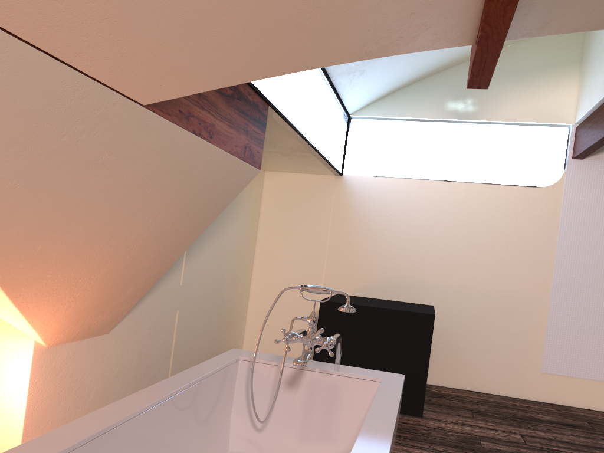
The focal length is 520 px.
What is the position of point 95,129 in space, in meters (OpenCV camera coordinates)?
(-0.62, -0.36, 1.57)

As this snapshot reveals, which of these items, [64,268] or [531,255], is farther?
[531,255]

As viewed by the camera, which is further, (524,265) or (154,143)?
(524,265)

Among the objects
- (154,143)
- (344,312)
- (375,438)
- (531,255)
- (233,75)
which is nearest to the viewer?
(375,438)

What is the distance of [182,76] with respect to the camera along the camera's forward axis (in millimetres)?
1590

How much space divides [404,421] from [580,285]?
2156 millimetres

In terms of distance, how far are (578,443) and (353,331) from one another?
174cm

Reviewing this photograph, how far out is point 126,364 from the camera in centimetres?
326

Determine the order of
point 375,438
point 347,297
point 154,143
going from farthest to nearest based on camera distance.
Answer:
1. point 347,297
2. point 154,143
3. point 375,438

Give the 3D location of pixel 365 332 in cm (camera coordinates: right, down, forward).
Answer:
(48, 65, 398)

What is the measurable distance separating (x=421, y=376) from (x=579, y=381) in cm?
177

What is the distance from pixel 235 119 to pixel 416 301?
3.12 meters

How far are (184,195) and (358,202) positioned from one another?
9.79 feet

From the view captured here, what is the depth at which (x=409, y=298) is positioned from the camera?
4994 millimetres

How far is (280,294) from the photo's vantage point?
2.12 meters

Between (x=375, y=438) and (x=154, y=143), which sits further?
(x=154, y=143)

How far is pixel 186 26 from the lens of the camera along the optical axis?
53.9 inches

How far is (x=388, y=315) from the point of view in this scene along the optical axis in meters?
3.94

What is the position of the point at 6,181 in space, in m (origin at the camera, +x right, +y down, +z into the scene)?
(-0.83, -0.18, 1.46)

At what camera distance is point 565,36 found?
4.80 meters

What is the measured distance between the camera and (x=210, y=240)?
14.0 ft

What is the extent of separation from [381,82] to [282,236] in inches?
68.8

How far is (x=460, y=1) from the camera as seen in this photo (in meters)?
1.78
